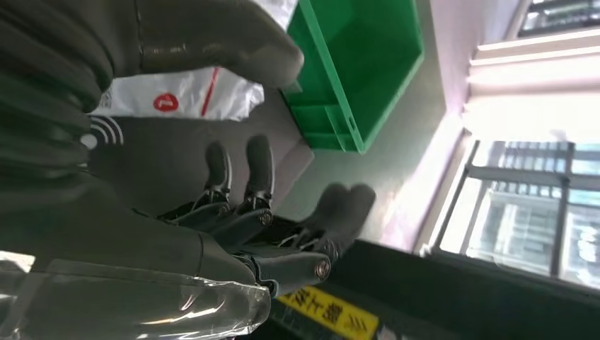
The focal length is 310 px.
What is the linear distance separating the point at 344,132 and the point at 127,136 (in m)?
0.247

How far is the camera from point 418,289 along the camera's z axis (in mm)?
208

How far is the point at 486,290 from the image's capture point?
0.191m

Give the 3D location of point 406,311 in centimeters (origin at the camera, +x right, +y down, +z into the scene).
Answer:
(7.1, 9.1, 20.1)

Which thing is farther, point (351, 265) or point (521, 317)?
point (351, 265)

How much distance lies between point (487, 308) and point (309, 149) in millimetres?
315

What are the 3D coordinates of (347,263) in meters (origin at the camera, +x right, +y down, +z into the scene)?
(0.039, 0.073, 0.247)

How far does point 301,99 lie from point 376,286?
254mm

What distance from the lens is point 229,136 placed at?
1.152 ft

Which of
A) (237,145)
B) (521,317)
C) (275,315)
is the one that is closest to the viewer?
(521,317)

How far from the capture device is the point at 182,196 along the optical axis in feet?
1.037

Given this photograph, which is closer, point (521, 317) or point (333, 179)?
point (521, 317)

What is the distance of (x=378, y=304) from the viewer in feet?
0.697

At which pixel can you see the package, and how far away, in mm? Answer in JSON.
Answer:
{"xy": [180, 95], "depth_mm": 245}

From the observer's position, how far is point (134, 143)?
275 millimetres

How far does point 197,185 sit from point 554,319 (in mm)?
305

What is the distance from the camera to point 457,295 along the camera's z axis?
0.195 metres

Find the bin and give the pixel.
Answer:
(353, 64)

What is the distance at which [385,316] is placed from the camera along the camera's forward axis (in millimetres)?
205
